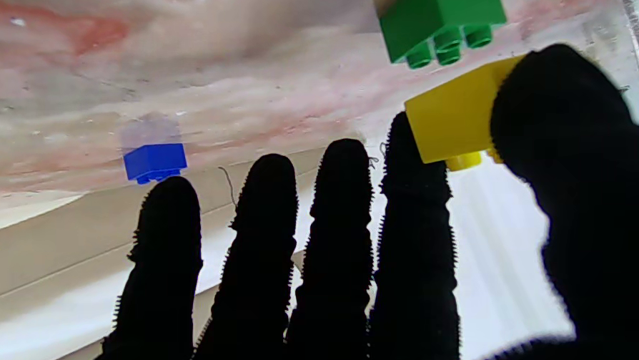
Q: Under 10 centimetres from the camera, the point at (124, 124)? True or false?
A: False
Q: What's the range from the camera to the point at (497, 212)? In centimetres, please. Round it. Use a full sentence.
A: The image puts the point at (497, 212) at a depth of 68 centimetres.
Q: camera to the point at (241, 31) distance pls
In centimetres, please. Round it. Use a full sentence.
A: The point at (241, 31) sits 14 centimetres from the camera.
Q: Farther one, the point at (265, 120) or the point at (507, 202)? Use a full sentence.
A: Of the point at (265, 120) and the point at (507, 202), the one sitting further away is the point at (507, 202).
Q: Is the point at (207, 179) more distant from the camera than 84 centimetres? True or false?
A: False
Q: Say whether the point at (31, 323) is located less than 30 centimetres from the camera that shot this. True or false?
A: False
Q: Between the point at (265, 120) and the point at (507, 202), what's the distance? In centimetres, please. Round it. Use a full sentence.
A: The distance of the point at (265, 120) from the point at (507, 202) is about 56 centimetres.
